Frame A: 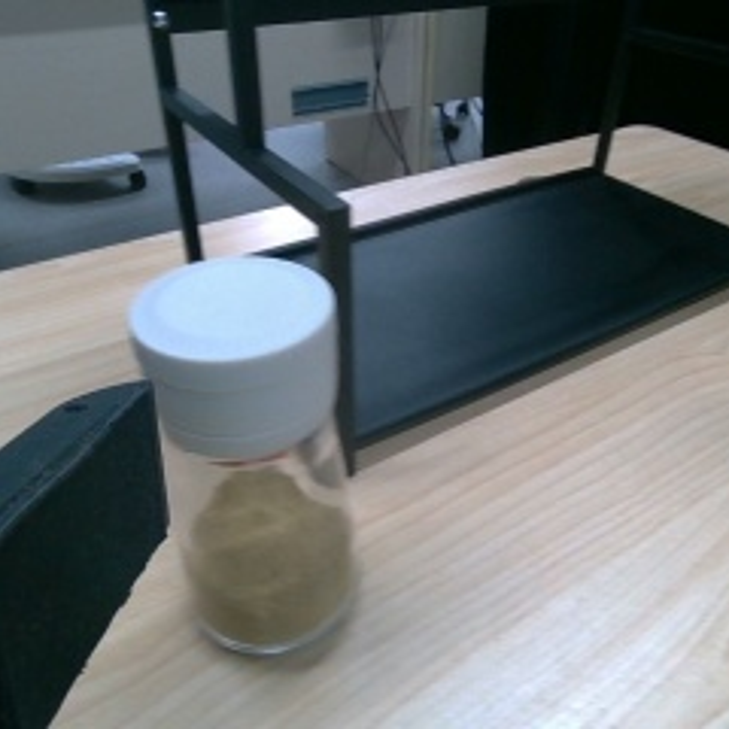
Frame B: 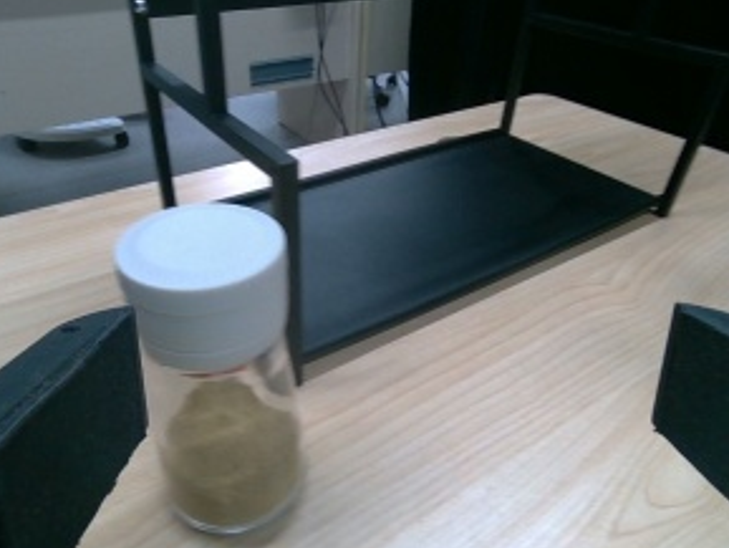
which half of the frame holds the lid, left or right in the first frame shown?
left

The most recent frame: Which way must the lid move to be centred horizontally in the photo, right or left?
right

